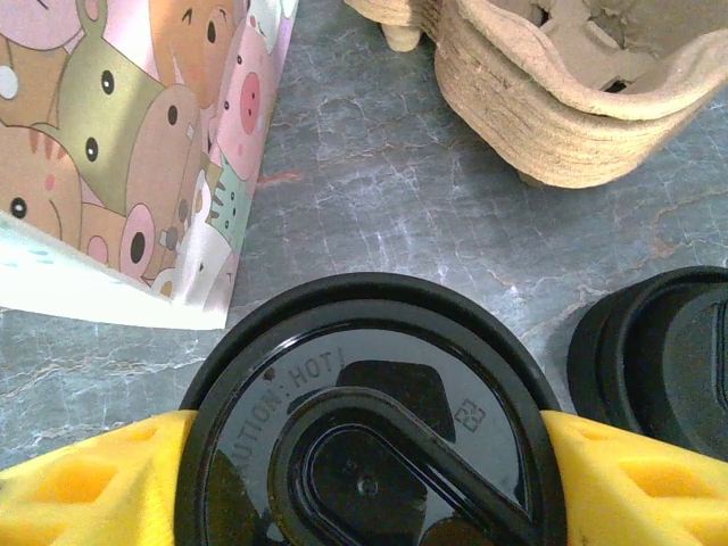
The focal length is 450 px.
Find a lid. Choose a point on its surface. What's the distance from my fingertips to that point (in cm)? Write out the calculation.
Where the fingertips would meet: pixel (370, 436), depth ~ 9.3 cm
Lid: pixel (370, 404), depth ~ 8.4 cm
Ahead = object depth - fingertip depth = 8.4 - 9.3 = -0.9 cm
Right of the fingertips ~ 0.0 cm
Down from the fingertips ~ -1.0 cm
Total distance = sqrt(ahead**2 + right**2 + down**2) = sqrt((-0.9)**2 + 0.0**2 + (-1.0)**2) = 1.3 cm
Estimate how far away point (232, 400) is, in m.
0.087
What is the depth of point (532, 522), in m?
0.078
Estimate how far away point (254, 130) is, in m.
0.210
